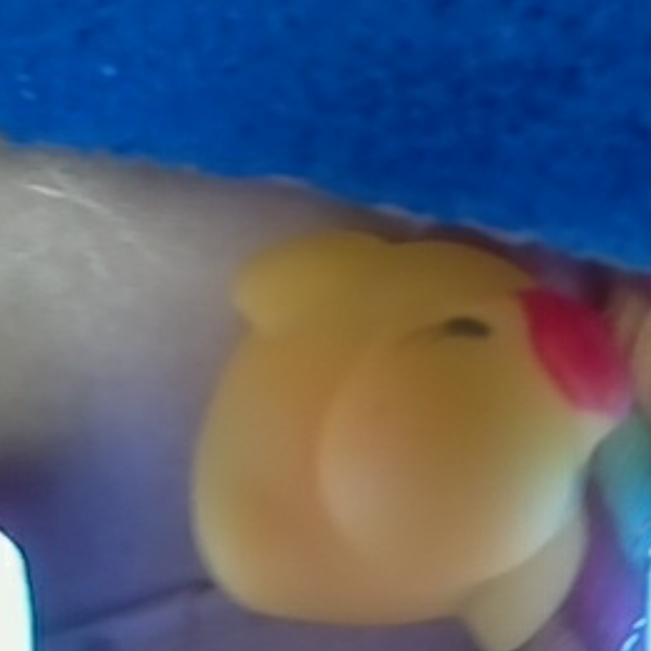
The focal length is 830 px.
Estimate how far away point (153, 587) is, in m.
0.076
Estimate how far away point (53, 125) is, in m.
0.061
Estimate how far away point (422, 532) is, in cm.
6.8
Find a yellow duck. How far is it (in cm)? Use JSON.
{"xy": [412, 407], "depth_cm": 6.9}
